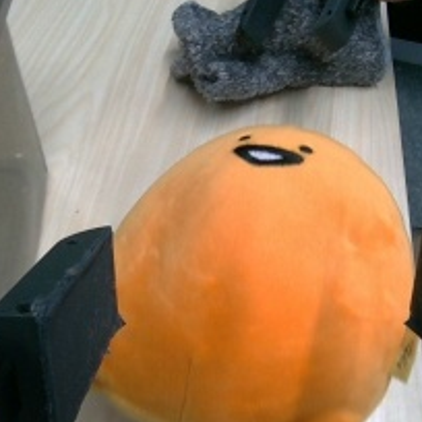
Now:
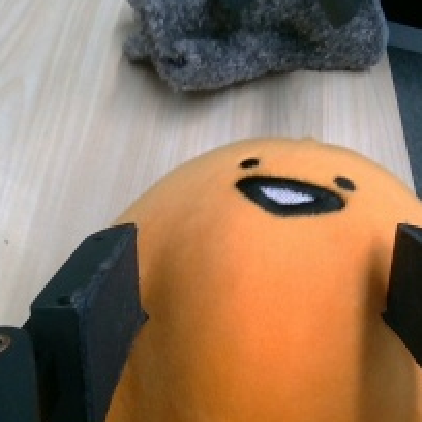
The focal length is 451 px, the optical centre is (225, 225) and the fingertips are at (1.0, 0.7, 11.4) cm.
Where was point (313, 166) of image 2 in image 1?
[286, 138]
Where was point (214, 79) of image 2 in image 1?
[239, 92]
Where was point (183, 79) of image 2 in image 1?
[214, 92]
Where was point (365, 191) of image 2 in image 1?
[321, 155]
